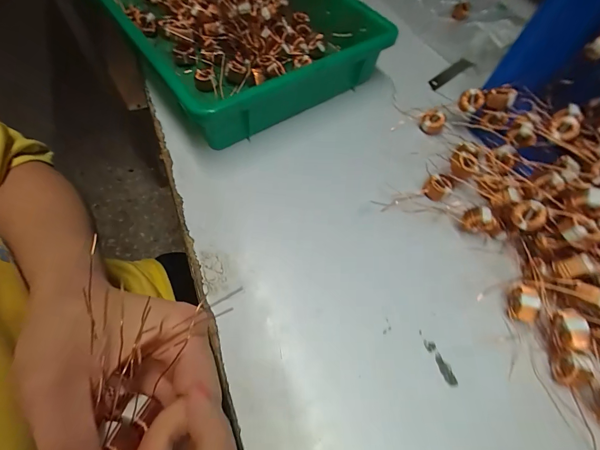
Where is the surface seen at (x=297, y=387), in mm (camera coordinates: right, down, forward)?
(-2, 115, 216)

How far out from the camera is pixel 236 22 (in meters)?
0.33

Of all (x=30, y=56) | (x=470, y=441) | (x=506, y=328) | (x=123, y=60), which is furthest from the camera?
(x=30, y=56)

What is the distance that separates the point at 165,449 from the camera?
4.78 inches

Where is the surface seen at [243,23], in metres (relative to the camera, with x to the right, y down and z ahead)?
(-0.061, -0.215, 0.326)

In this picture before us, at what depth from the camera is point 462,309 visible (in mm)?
244

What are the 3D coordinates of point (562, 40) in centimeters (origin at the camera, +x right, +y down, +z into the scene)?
(24.3, -17.1, 28.2)

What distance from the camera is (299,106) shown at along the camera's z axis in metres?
0.32

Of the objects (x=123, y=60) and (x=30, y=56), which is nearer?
(x=123, y=60)

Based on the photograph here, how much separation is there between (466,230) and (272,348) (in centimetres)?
19.5

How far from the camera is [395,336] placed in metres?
0.23

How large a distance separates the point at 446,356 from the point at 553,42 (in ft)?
0.99

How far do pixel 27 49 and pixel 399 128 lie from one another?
1.83 meters

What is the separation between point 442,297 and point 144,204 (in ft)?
3.54

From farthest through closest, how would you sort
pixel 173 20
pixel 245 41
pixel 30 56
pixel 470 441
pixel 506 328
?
pixel 30 56 → pixel 173 20 → pixel 245 41 → pixel 506 328 → pixel 470 441

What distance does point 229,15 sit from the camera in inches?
12.82

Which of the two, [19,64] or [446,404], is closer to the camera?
[446,404]

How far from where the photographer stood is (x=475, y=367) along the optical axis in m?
0.22

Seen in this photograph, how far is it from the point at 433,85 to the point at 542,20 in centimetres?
13.0

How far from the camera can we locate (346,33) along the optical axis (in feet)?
1.13

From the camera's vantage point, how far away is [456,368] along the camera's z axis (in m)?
0.22

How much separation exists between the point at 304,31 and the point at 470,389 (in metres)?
0.41
